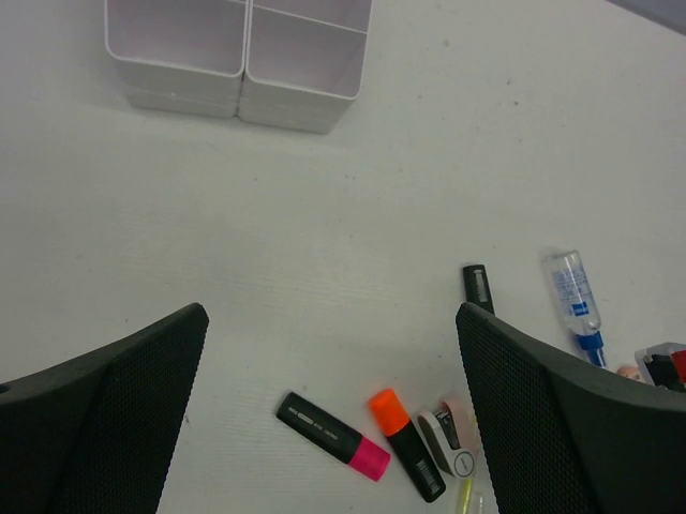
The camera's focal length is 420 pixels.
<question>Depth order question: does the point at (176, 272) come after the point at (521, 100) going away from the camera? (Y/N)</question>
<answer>N</answer>
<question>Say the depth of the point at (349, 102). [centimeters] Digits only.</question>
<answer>34.6</answer>
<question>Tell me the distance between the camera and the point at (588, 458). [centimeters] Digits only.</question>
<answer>7.6</answer>
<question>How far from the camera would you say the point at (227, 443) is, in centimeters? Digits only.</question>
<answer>33.4</answer>
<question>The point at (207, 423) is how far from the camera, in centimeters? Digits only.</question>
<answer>33.2</answer>
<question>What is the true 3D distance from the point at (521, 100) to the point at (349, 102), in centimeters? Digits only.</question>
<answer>26.0</answer>
